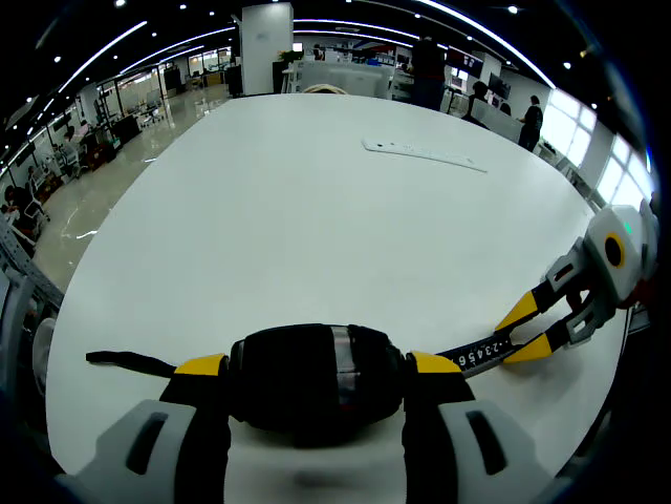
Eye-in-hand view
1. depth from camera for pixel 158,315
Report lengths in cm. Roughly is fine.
approx. 15cm
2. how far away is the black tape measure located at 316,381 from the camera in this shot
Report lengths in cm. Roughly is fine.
approx. 8cm
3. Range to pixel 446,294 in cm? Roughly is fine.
approx. 18cm
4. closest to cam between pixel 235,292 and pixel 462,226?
pixel 235,292
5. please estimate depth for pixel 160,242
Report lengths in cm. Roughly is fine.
approx. 20cm
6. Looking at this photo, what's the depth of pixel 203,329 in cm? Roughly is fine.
approx. 15cm
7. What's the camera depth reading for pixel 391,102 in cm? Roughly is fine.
approx. 72cm
